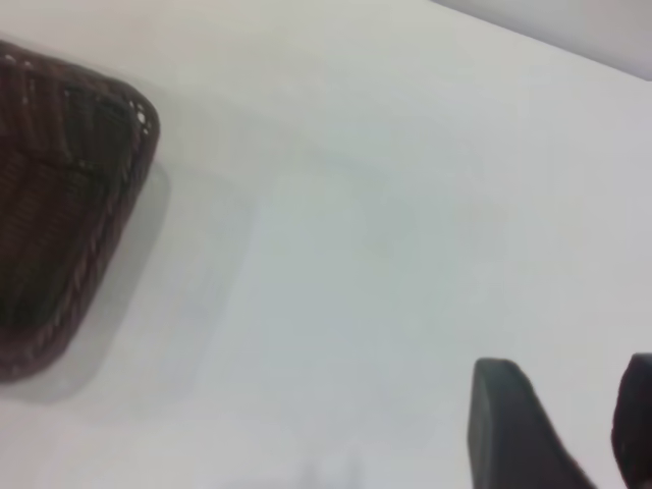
The estimated depth of the spot at x=343, y=54 from the camera is 558mm.
The estimated depth of the spot at x=562, y=442 from the camera is 471mm.
The estimated depth of the spot at x=56, y=61 from the camera is 378mm.
The estimated depth of the spot at x=495, y=245 from the camera is 520mm.
The estimated depth of the spot at x=253, y=452 from the camera is 425mm.
The estimated depth of the spot at x=79, y=432 from the camera is 408mm.
